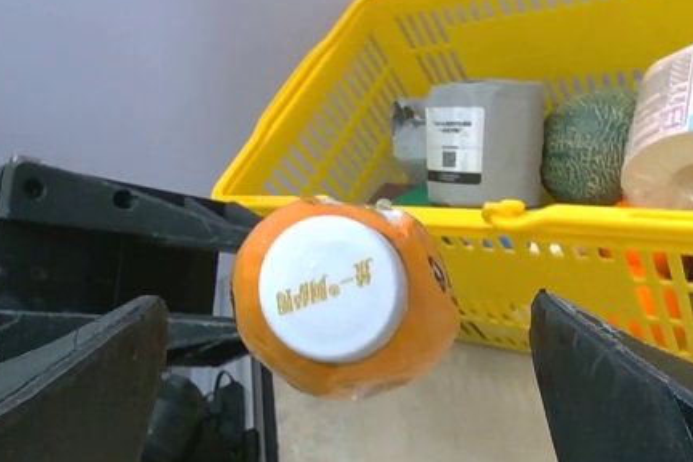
**Quick one: fingertip distance to the small orange juice bottle at x=344, y=300? Use cm.**
around 0.4cm

